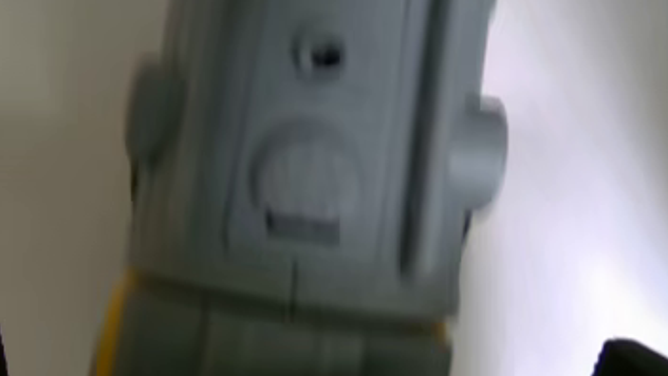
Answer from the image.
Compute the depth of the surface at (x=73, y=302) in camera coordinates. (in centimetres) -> 12.9
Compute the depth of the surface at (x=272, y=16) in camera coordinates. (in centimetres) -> 7.2
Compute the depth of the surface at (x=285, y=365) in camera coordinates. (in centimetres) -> 7.1
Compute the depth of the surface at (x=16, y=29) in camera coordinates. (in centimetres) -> 13.4
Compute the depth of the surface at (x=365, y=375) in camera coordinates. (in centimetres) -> 7.2
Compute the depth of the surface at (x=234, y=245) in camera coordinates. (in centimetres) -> 6.9
